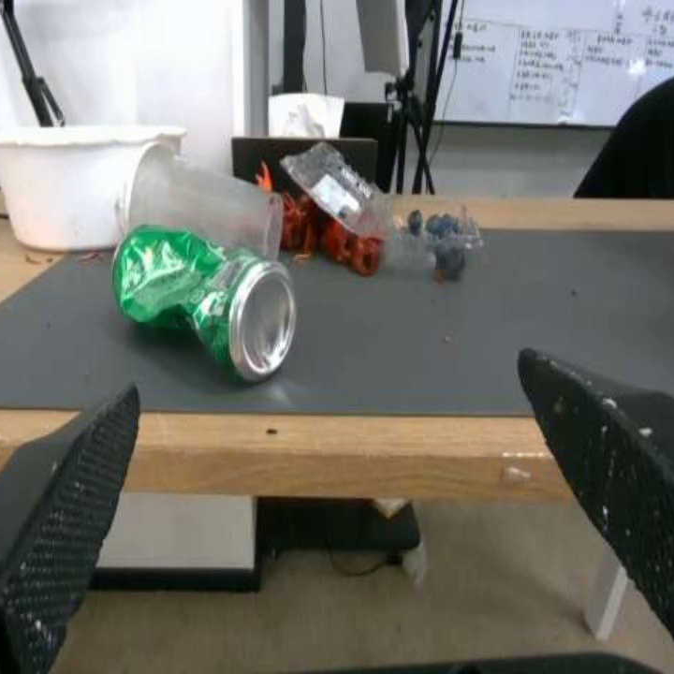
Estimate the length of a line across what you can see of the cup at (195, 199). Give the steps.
Actual span: about 14.3 cm
Edge pixels: (129, 190), (281, 211)
Apparent span = sqrt((281 - 129)^2 + (211 - 190)^2) = 153 px
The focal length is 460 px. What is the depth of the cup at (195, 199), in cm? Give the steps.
Distance = focal length * actual span / apparent span = 460 * 14.3 / 153 = 43.0 cm
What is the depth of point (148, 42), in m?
0.757
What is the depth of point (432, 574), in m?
1.201
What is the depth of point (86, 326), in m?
0.338
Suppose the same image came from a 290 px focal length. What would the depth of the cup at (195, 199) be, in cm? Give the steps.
Distance = focal length * actual span / apparent span = 290 * 14.3 / 153 = 27.1 cm
